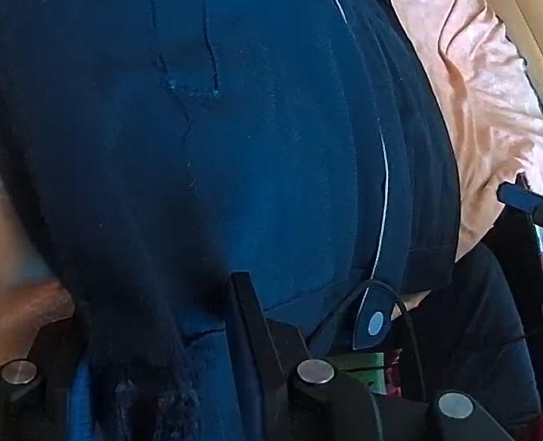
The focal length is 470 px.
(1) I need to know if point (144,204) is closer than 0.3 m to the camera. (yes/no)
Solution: Yes.
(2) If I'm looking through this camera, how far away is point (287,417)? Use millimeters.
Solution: 73 mm.
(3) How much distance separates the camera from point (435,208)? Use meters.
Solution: 0.416 m.
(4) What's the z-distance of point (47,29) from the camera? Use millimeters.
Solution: 96 mm.
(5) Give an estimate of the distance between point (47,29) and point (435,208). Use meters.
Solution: 0.383 m.
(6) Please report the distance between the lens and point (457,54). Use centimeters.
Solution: 87.1 cm.
